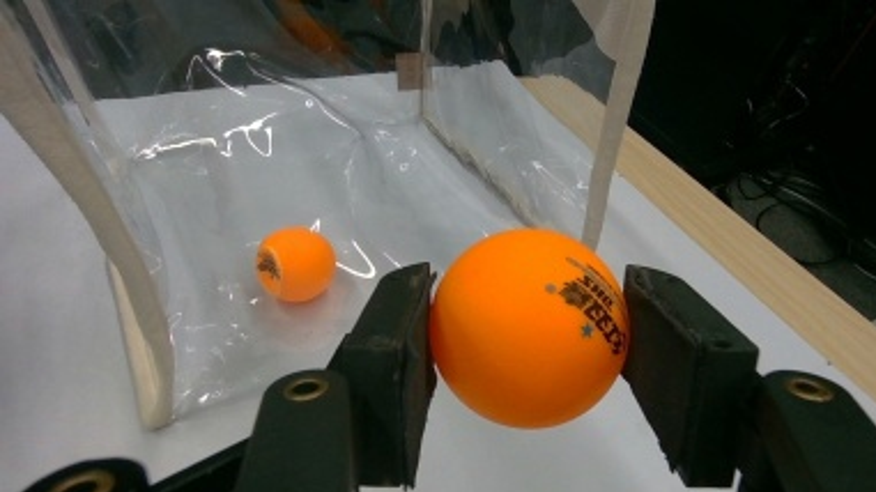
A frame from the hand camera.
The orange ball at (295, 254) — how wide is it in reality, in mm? 38mm, roughly.
